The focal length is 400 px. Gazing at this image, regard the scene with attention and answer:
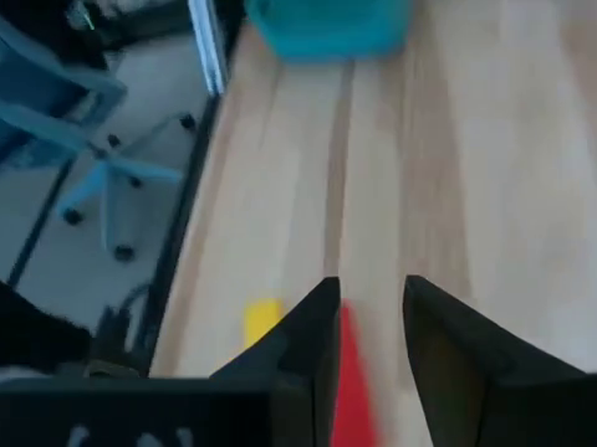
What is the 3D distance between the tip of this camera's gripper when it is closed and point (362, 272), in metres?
0.18

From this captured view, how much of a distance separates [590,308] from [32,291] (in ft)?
5.67

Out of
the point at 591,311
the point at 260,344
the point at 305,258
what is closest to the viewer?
the point at 260,344

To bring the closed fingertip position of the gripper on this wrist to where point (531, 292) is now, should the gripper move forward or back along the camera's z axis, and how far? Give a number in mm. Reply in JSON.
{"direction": "forward", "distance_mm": 127}

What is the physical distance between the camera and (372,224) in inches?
11.81

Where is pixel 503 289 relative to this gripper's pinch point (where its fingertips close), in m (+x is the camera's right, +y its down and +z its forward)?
(0.109, 0.023, 0.134)

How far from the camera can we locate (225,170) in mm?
389

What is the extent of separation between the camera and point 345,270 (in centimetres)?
29.0

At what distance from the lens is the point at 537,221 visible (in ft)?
0.83

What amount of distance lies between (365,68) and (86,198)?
5.130 ft

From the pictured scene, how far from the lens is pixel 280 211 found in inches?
13.38

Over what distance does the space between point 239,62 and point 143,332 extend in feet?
1.03

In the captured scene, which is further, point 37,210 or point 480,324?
point 37,210

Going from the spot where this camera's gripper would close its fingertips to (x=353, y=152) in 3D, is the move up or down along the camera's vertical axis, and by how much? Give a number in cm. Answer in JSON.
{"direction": "up", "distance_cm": 8.0}

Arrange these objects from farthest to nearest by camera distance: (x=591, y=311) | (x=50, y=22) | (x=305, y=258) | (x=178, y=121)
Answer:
(x=178, y=121) > (x=50, y=22) > (x=305, y=258) > (x=591, y=311)

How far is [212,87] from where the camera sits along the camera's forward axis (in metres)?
0.46

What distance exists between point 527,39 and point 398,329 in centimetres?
27.6

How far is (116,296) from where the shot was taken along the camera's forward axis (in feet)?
4.49

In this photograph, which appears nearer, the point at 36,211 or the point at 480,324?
the point at 480,324

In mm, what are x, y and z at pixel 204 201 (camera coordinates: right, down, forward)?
(-86, -20, 379)

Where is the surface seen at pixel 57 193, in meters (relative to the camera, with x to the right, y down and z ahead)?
(-1.005, -0.128, 1.764)

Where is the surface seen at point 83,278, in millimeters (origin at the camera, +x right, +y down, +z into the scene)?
(-745, 193, 1458)

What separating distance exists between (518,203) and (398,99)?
0.471 feet

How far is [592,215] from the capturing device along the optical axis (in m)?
0.24

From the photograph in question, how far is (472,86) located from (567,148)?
0.10 m

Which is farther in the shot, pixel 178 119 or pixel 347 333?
pixel 178 119

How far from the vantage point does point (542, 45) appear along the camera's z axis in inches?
12.61
